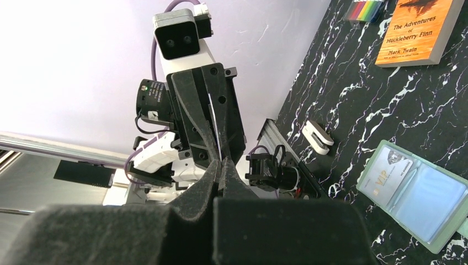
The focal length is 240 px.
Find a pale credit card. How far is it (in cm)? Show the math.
Location: (391, 168)
Edges: (371, 197), (399, 152)
Size in the image = sqrt((399 - 371)^2 + (197 - 152)^2) = 53 px
True size ≈ 9.0 cm
Depth = focal length * true size / size in the image = 240 * 9.0 / 53 = 40.8 cm
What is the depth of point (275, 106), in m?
0.865
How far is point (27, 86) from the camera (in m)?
0.699
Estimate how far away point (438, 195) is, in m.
0.319
